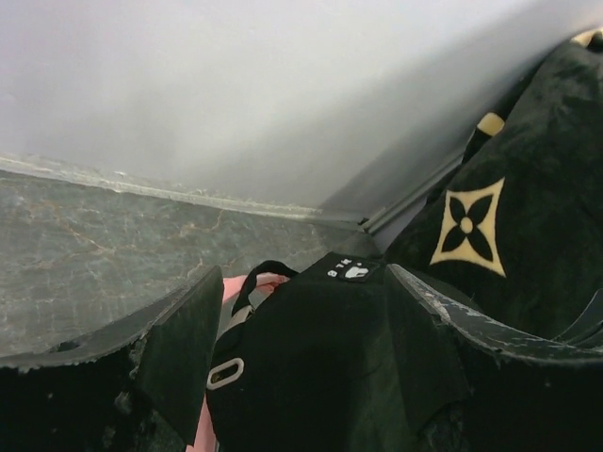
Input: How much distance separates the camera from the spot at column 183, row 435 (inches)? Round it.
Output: approx. 4 in
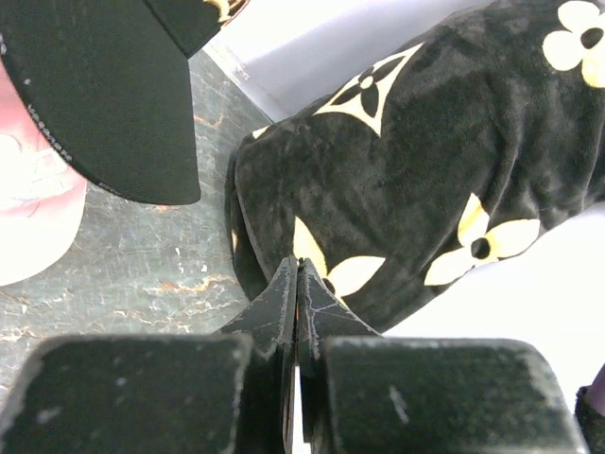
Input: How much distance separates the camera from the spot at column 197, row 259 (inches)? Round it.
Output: approx. 19 in
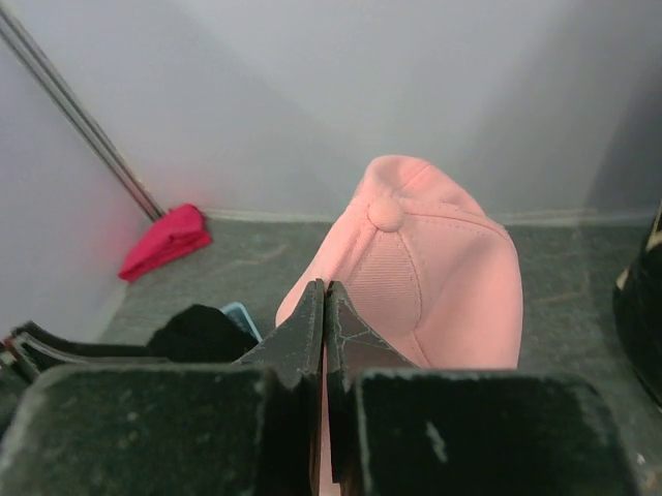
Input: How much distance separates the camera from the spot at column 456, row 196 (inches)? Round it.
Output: approx. 7 in
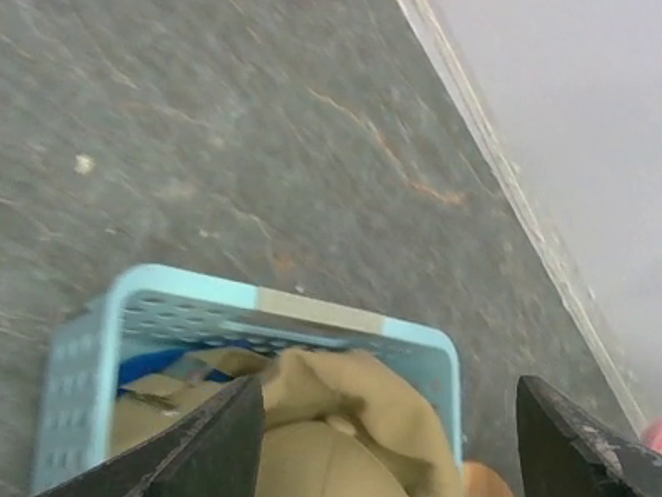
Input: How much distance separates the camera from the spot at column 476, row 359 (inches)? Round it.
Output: approx. 21 in
